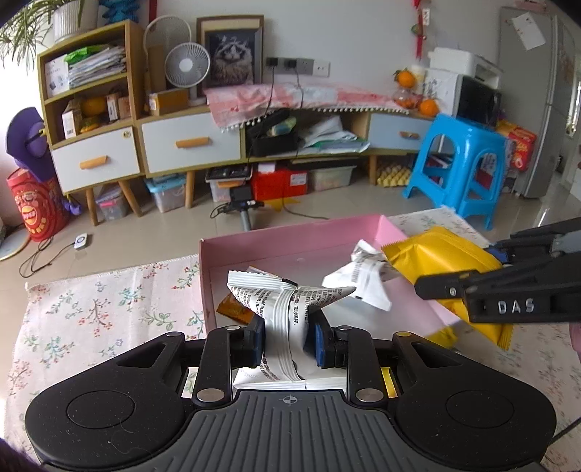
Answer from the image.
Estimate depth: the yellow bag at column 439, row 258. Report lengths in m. About 0.161 metres.
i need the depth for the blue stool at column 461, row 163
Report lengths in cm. 86.1 centimetres, roughly.
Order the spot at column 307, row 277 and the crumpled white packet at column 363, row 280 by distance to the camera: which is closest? Looks like the crumpled white packet at column 363, row 280.
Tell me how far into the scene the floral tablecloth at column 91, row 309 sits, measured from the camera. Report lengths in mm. Depth: 264 millimetres.
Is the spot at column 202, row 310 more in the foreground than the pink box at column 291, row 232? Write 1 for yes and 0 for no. 1
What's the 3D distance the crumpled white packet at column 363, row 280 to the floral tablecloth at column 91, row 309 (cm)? My estimate is 32.5 centimetres.
